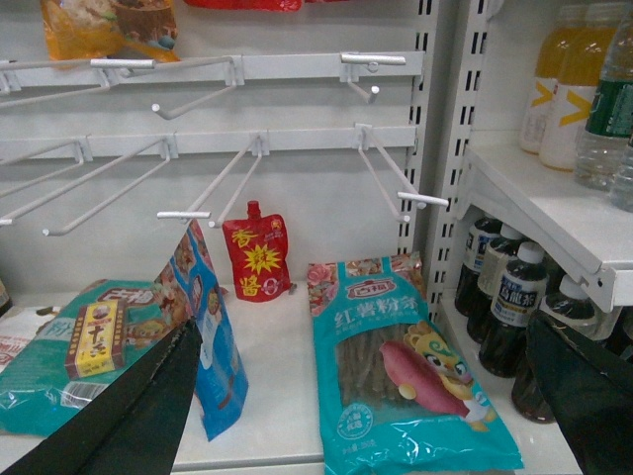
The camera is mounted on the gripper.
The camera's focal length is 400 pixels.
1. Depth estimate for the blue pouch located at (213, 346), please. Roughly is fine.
44 centimetres.
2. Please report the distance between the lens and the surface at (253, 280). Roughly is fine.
66 centimetres.
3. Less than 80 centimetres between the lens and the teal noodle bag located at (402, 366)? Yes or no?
Yes.
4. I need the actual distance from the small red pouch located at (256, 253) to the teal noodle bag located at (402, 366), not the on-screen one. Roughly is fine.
29 centimetres.
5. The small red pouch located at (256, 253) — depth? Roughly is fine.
64 centimetres.
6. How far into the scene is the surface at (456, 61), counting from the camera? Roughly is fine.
57 centimetres.
